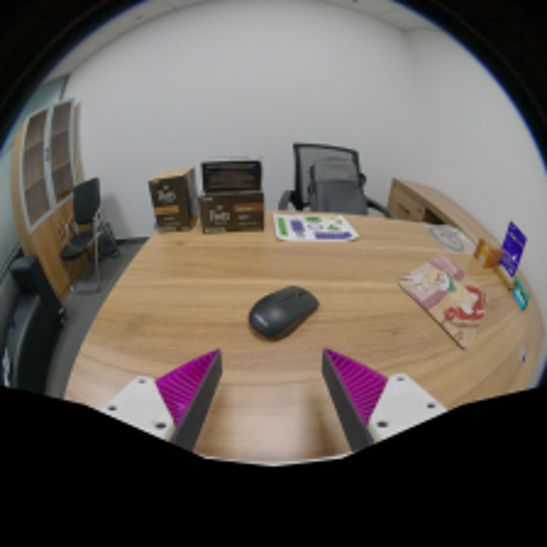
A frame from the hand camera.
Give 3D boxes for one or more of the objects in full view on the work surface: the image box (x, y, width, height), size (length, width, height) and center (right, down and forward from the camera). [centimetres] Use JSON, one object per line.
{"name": "black computer mouse", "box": [249, 286, 71, 53], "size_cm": [9.4, 5.2, 3.2], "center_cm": [1.6, 5.5, 28.8]}

